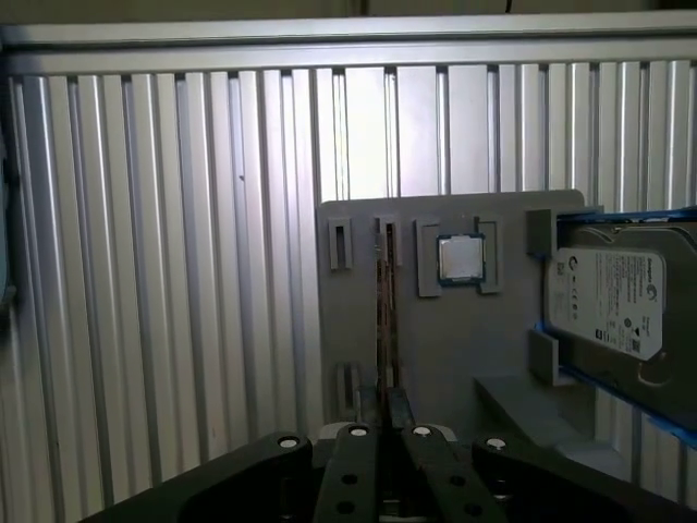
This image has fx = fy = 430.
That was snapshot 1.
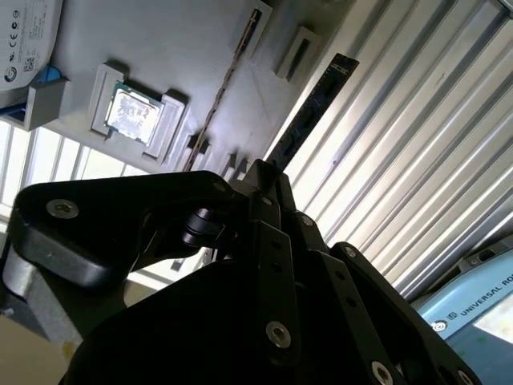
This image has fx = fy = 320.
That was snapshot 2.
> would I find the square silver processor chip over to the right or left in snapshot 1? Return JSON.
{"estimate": "right"}
